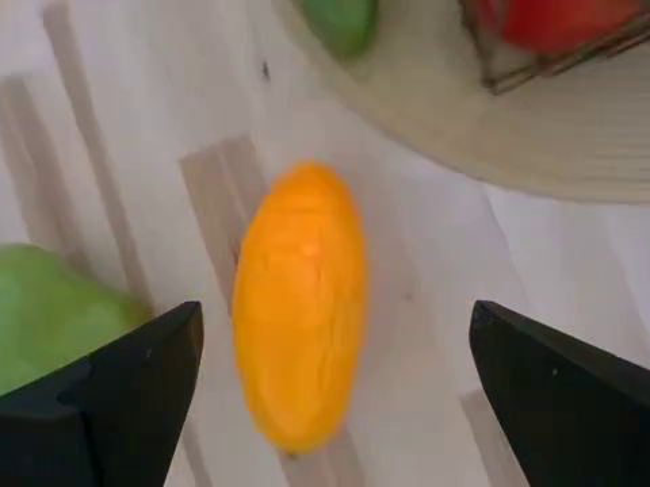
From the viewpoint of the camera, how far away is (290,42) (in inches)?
8.60

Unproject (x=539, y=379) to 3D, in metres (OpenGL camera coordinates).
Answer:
(0.039, -0.025, -0.082)

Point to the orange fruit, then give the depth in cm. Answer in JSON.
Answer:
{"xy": [299, 300], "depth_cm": 16.0}

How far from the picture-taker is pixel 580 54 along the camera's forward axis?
0.208 m

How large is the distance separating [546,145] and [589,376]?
0.166m

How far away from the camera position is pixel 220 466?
212mm

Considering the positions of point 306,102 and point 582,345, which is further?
point 306,102

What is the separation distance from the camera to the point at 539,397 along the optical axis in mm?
82

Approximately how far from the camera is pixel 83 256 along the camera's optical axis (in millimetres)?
222

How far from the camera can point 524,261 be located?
8.15 inches

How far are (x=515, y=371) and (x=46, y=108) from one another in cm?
25.1

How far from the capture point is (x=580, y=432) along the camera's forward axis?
2.85 inches

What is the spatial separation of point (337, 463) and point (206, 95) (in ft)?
0.629

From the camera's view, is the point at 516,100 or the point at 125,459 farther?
the point at 516,100

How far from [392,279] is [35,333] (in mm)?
153

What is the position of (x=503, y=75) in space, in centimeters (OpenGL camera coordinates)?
(8.3, 7.9, -21.1)

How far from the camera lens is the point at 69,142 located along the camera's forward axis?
0.225m

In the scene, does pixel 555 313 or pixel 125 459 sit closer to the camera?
pixel 125 459
